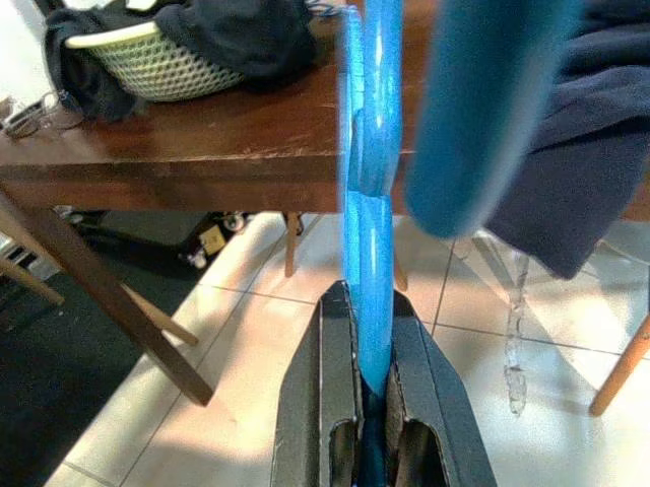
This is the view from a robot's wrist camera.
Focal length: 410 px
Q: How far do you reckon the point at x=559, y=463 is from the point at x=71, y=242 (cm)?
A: 98.3 centimeters
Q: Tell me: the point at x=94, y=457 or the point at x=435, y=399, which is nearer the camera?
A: the point at x=435, y=399
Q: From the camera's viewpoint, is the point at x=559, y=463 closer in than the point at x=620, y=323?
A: yes
